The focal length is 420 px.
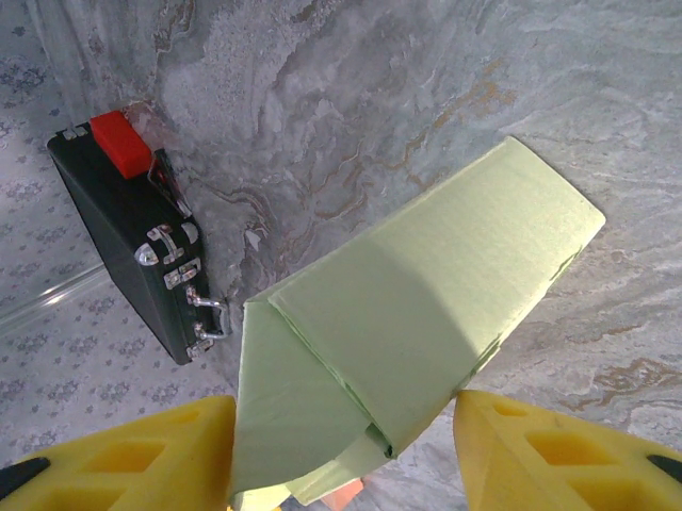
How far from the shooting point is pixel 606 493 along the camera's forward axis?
59mm

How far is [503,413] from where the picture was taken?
80 millimetres

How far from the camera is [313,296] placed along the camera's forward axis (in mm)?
96

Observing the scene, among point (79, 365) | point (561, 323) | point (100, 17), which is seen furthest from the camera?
point (79, 365)

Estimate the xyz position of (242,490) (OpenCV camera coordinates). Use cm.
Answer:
(-1.8, 4.3, 7.5)

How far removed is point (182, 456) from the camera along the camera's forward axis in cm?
6.6

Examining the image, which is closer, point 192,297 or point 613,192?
point 613,192

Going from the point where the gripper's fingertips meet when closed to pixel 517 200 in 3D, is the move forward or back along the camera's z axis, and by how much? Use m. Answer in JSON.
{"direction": "forward", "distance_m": 0.031}

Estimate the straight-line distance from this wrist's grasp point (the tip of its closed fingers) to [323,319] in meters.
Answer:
0.022

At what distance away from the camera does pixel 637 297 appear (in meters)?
0.134

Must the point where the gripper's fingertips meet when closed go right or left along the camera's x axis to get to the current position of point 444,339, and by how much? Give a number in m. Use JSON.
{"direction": "right", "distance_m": 0.023}

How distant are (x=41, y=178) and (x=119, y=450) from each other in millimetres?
733

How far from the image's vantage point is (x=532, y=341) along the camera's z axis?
177 mm

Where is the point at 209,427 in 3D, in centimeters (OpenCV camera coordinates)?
(-2.5, 3.2, 7.7)

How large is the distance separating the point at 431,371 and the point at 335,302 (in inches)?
1.04

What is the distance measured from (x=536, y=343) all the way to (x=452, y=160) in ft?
0.281

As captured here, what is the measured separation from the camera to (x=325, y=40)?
174 mm

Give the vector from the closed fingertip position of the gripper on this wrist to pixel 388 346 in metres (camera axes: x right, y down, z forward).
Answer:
(0.009, -0.015, 0.000)

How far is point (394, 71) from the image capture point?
157 mm

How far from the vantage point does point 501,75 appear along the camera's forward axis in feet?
0.425

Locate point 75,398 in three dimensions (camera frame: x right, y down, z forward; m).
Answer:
(-0.481, 0.257, 0.741)

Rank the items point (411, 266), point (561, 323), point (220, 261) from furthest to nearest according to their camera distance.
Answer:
point (220, 261) > point (561, 323) > point (411, 266)

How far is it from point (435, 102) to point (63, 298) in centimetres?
91.0

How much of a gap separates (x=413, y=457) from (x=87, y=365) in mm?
696

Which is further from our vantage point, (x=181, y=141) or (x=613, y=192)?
(x=181, y=141)

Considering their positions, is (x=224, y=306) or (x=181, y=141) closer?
(x=181, y=141)
